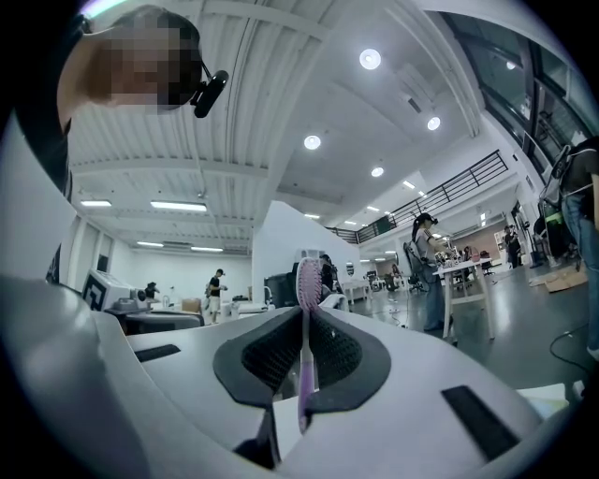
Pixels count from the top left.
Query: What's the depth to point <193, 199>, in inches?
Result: Approx. 97.1 in
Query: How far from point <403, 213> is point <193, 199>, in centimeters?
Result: Approx. 746.6 cm
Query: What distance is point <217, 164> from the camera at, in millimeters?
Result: Approx. 1733 mm
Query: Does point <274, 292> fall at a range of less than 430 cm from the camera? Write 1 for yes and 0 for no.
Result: 1
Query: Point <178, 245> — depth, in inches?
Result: Approx. 165.1 in
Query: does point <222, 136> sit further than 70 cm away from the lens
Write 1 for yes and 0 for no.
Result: 1
